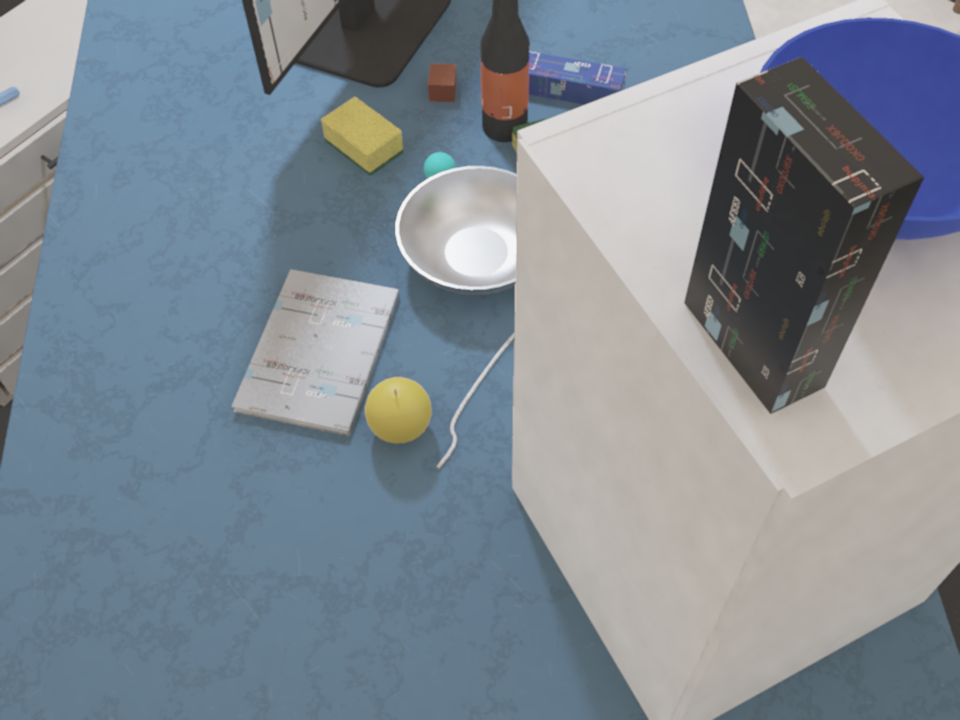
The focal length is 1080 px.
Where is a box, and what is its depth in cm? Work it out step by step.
Pixel: (794, 230)
Opposite edges: (708, 199), (876, 278)
Apparent size = sqrt((876 - 708)^2 + (278 - 199)^2) = 186 px
Real size ≈ 9.3 cm
Depth = focal length * real size / apparent size = 1080 * 9.3 / 186 = 54.0 cm
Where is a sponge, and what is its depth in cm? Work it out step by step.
Pixel: (362, 136)
Opposite edges: (332, 112), (393, 159)
Apparent size = sqrt((393 - 332)^2 + (159 - 112)^2) = 77 px
Real size ≈ 10.0 cm
Depth = focal length * real size / apparent size = 1080 * 10.0 / 77 = 140.3 cm
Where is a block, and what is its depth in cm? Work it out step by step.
Pixel: (442, 83)
Opposite edges: (442, 64), (442, 101)
Apparent size = 101 - 64 = 37 px
Real size ≈ 5.0 cm
Depth = focal length * real size / apparent size = 1080 * 5.0 / 37 = 145.9 cm
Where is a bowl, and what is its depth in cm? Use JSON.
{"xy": [462, 230], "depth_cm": 132.1}
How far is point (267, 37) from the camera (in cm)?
128.1
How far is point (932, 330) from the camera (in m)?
0.62
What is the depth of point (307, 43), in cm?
137.6
